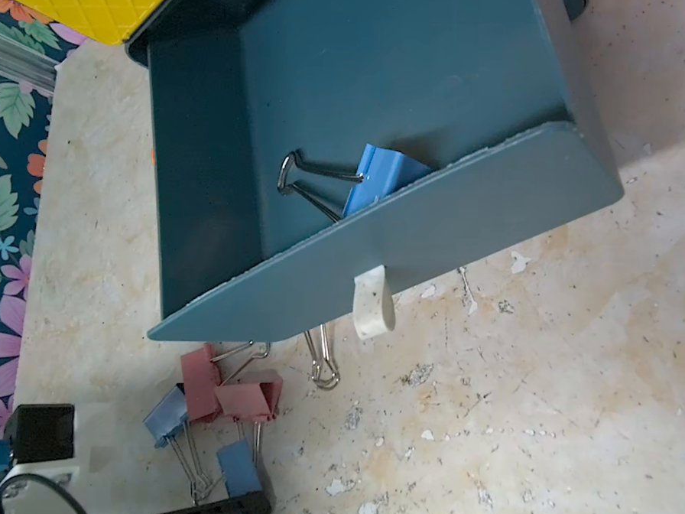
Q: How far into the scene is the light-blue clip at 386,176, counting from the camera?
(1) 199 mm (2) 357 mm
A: (1) 199 mm
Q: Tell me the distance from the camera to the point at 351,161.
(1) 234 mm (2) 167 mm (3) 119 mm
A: (1) 234 mm
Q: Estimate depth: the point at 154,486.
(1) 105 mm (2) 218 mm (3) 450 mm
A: (3) 450 mm
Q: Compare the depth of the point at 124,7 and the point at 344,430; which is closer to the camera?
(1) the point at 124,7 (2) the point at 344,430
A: (1) the point at 124,7
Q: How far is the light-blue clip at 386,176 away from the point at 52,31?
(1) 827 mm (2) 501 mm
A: (1) 827 mm
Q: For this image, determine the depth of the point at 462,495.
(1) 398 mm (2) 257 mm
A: (2) 257 mm
